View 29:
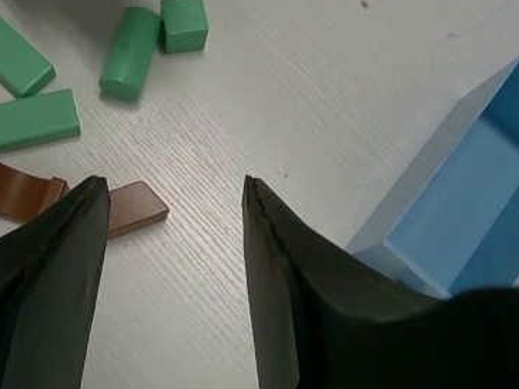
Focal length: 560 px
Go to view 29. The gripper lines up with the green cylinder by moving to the left.
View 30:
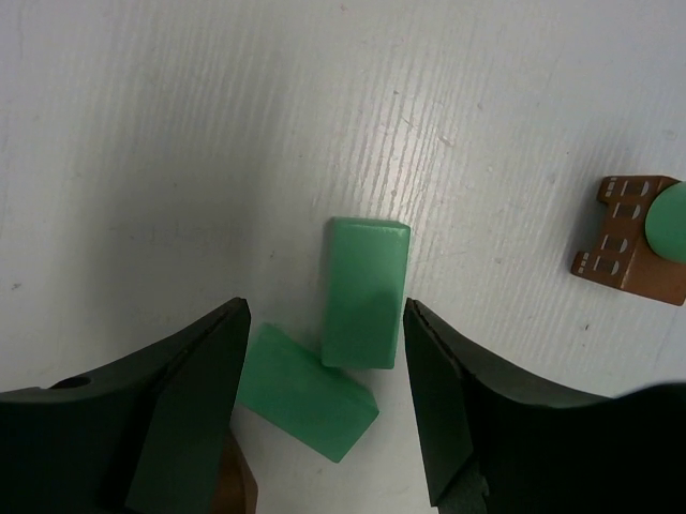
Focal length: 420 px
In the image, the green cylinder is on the right.
